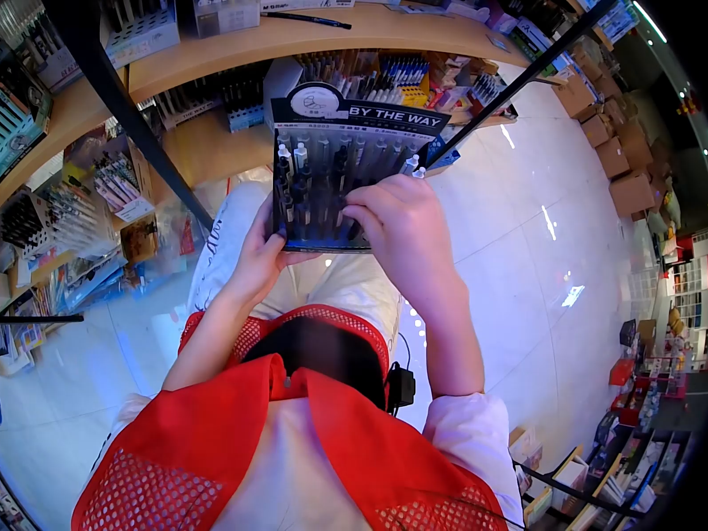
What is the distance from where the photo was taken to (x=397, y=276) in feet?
0.710

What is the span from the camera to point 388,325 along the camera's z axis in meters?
0.506

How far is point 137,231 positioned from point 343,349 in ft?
2.983

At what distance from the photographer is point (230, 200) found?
50.8 centimetres

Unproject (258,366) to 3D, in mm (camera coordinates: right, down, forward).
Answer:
(-96, 105, 255)

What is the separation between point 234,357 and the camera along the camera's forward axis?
1.231ft

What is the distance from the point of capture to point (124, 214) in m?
0.403

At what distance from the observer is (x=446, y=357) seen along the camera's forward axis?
0.865 feet

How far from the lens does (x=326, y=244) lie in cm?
32.5

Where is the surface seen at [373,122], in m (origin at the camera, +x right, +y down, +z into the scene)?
(0.022, -0.130, 0.226)

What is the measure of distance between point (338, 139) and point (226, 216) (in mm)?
333

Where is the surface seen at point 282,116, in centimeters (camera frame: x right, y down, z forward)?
(-6.0, -13.2, 20.9)

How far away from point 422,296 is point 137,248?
1048mm

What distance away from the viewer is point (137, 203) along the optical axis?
0.401 metres

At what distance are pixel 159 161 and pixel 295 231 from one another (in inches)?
10.63

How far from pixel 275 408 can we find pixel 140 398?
0.177 meters

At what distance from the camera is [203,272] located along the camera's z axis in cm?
45.8

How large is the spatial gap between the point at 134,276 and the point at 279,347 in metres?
0.815
